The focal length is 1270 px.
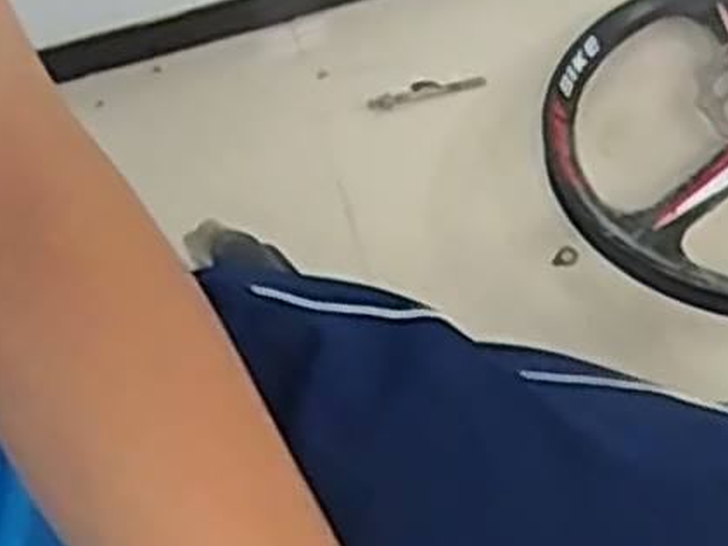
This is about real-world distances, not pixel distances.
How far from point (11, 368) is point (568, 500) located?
0.22 metres

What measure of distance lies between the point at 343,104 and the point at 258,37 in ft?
0.39

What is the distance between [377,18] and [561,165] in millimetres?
269

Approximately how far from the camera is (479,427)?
0.49m

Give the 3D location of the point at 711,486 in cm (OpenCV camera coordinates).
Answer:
(13.4, 8.2, 48.7)

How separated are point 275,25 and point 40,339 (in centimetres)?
92.2

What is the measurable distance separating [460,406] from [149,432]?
15.6 centimetres

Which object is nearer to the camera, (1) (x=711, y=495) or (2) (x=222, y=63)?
(1) (x=711, y=495)

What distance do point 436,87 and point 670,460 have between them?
0.74m

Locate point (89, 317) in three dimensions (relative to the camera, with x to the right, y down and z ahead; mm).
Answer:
(-76, 12, 361)

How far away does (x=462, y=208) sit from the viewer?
114.7cm

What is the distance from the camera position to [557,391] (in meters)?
0.50

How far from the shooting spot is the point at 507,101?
117.1 centimetres

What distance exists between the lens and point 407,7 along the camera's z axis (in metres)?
1.24

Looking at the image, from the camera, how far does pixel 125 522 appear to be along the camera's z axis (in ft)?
1.22

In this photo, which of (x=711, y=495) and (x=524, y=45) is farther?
(x=524, y=45)

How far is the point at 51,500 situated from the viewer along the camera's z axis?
0.38 meters

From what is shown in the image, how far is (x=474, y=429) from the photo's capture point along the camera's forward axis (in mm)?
486

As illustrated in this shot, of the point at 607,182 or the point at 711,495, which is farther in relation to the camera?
the point at 607,182

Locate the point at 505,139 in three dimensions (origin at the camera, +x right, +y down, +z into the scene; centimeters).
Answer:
(13.0, -12.3, 115.2)

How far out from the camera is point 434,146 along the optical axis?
1.17m
